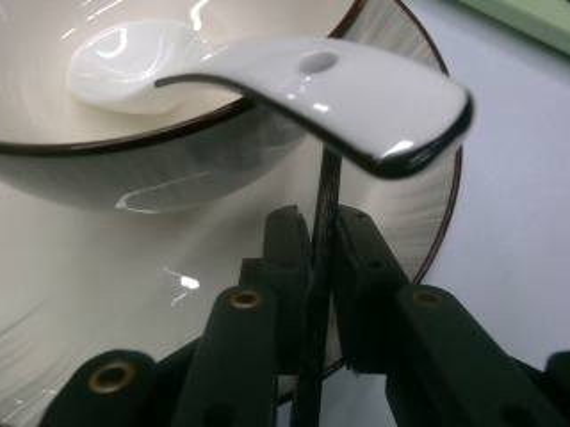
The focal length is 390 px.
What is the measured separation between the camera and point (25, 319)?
0.374 feet

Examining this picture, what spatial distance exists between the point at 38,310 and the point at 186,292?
0.04 meters

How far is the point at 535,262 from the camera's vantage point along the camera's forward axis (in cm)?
13.2

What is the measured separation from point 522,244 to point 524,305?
0.02 m

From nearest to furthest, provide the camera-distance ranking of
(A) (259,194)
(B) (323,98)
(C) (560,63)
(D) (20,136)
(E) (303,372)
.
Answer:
(B) (323,98), (E) (303,372), (D) (20,136), (A) (259,194), (C) (560,63)

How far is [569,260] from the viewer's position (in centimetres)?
13.2

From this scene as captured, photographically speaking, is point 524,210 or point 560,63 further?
point 560,63

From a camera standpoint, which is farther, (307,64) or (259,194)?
(259,194)

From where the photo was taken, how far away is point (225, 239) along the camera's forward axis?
0.13 meters

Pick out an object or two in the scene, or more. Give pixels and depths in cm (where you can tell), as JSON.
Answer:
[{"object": "white plate", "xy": [34, 294], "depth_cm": 11.8}, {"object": "white spoon", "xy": [326, 84], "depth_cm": 5.1}, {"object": "white bowl", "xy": [8, 150], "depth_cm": 6.3}, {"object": "thin black chopstick", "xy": [328, 178]}]

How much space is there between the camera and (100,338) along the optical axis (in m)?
0.11

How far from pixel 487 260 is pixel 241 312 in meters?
0.10

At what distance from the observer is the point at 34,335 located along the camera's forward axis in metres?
0.11

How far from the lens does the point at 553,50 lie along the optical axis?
17.2cm

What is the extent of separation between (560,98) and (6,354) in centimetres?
21.8

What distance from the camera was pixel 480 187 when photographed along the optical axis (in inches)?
5.64

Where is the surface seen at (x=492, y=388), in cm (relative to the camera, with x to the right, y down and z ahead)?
(2.7, 2.3, 5.0)

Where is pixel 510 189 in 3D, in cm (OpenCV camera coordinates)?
(8.3, -0.9, 14.3)
